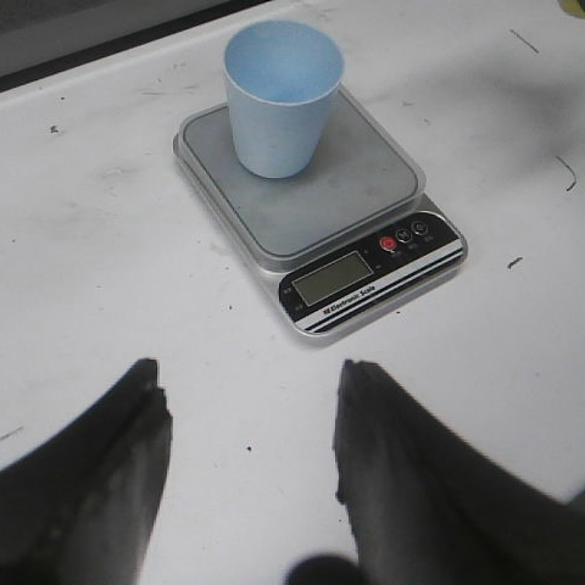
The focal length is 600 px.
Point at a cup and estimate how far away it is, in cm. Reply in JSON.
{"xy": [282, 63], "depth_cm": 40.4}
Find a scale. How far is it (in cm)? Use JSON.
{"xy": [345, 238], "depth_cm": 41.3}
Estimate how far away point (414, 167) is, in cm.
44.1
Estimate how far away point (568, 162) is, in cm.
50.1
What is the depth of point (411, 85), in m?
0.540
